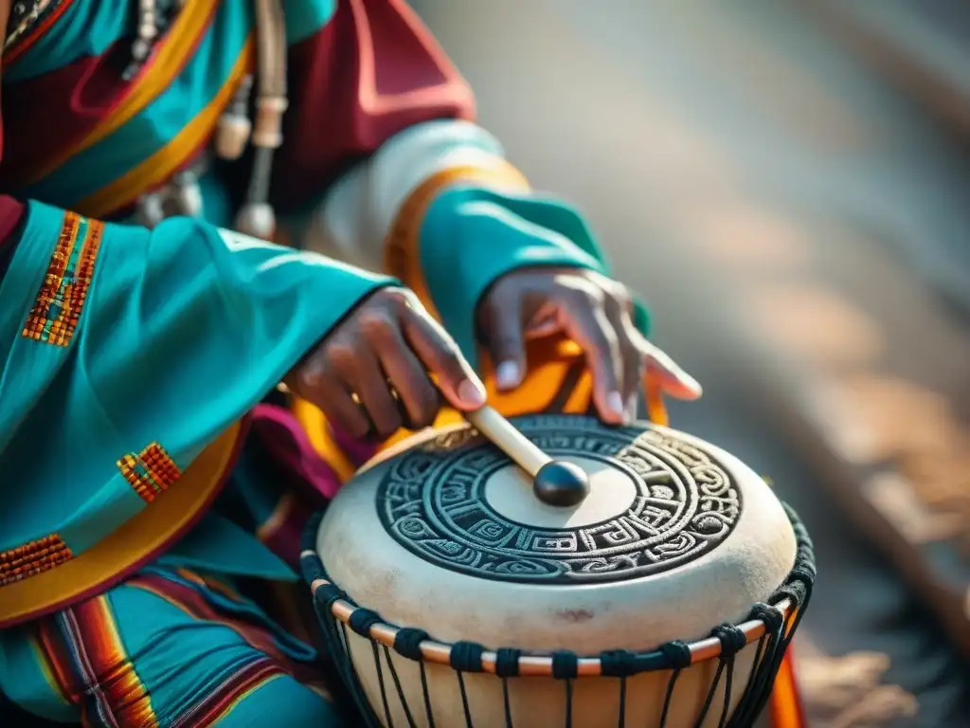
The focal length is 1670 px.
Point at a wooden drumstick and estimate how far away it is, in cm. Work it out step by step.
Pixel: (532, 460)
Opposite edges: (467, 411), (582, 500)
Apparent size = √((582 - 467)² + (500 - 411)²) = 145 px
Actual size ≈ 8.5 cm
Depth = focal length · actual size / apparent size = 1670 · 8.5 / 145 = 97.9 cm
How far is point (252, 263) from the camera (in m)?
1.05
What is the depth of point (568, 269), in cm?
115.5
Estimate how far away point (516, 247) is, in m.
1.15
